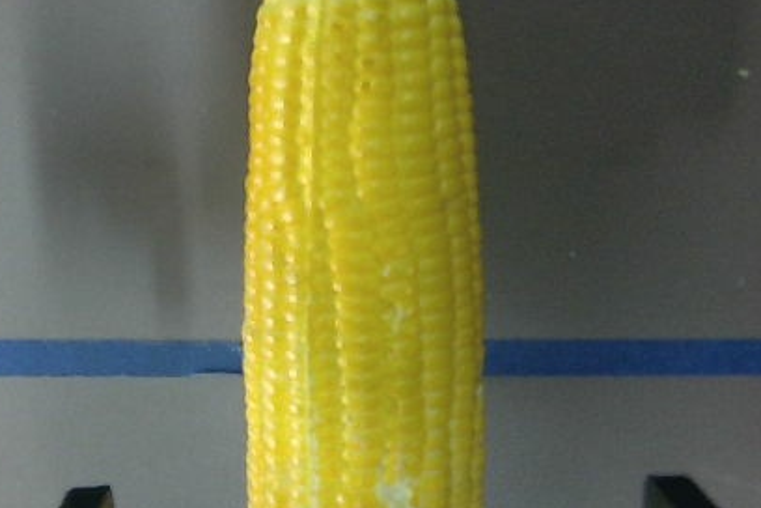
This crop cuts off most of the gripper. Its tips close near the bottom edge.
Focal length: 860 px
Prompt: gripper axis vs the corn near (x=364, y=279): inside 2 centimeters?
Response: no

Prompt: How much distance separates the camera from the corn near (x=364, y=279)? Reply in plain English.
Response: Roughly 15.8 centimeters from the viewpoint.

